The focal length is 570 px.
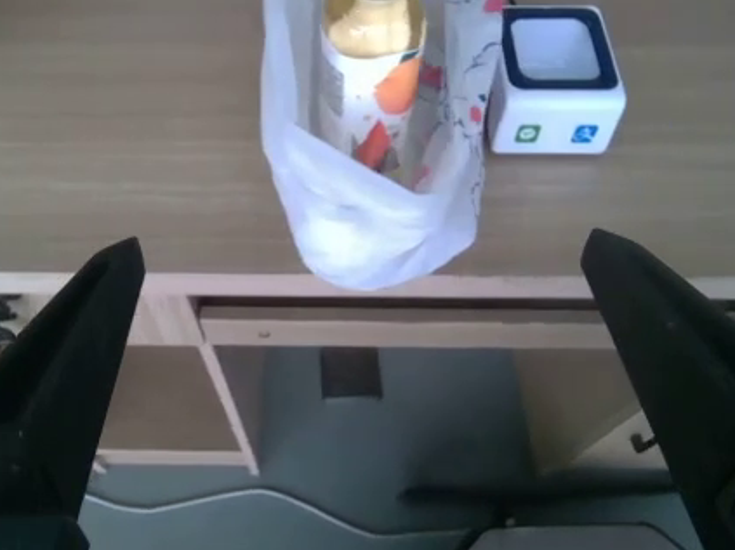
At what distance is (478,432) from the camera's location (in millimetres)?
1090

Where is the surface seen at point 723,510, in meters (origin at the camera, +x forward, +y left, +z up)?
(0.091, -0.052, -0.035)

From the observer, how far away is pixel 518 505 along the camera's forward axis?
3.354ft

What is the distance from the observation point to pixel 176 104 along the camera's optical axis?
1.624 ft

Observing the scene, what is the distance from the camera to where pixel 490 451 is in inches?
42.14

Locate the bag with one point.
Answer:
(364,233)

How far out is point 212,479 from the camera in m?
0.996

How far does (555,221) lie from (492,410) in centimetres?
73.1

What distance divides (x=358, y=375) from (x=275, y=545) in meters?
0.334

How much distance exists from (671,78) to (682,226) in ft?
0.596

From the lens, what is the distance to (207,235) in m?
0.419

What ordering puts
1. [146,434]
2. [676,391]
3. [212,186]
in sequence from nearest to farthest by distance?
[676,391] < [212,186] < [146,434]

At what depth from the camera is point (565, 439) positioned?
3.027 ft

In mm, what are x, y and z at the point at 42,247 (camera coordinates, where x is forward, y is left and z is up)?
(402, 238, 20)

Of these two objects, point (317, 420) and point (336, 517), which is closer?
point (336, 517)

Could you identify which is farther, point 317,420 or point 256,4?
point 317,420

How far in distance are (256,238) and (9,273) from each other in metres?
0.177

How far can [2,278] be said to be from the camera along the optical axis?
391 millimetres
